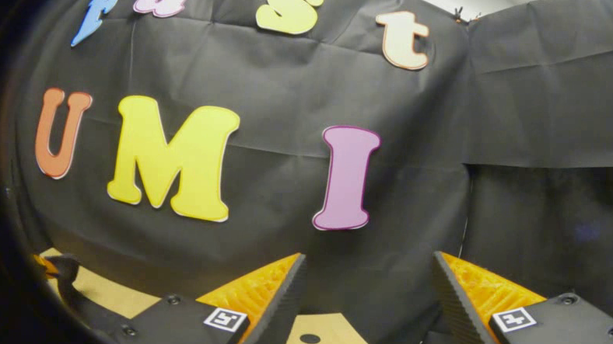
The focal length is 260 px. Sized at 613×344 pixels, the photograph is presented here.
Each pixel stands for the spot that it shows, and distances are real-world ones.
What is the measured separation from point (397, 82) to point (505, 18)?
86.6 cm

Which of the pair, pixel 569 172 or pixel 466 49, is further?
pixel 466 49

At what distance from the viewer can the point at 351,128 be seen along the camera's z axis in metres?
0.892

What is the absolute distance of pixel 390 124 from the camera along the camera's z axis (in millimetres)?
929

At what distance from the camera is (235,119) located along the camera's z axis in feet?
2.694

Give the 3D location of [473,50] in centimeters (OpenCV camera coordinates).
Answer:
(90.7, -79.2, 103.4)

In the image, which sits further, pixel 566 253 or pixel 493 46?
pixel 493 46

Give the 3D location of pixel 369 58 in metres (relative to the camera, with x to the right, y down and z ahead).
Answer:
(0.261, -0.578, 0.994)

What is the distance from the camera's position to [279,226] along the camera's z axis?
31.79 inches

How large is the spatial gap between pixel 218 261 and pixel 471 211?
1.079 m

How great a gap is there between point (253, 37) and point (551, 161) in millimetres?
1279

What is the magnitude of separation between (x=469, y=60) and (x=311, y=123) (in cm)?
102.3

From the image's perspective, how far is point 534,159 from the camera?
2.087 feet

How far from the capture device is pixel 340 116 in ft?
2.945

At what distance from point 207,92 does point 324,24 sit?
2.103ft

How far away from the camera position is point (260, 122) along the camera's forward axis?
0.837 meters

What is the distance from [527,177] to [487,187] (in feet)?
0.689

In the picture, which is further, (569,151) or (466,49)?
(466,49)

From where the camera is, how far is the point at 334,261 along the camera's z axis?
0.862 m

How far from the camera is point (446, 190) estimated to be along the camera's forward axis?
985 millimetres

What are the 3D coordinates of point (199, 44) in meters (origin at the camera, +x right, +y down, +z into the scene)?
(-0.470, -0.548, 0.825)
